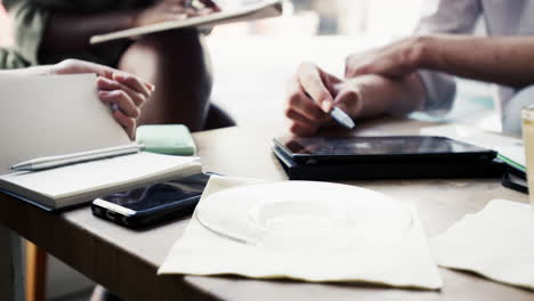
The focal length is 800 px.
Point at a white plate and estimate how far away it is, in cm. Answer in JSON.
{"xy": [305, 216], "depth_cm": 65.7}
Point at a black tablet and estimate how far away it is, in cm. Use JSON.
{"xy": [381, 149], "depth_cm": 81.7}
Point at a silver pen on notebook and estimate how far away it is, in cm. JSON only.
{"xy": [75, 157], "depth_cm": 79.1}
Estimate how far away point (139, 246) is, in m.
0.613
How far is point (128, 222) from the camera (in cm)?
64.4
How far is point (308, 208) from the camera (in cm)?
66.8
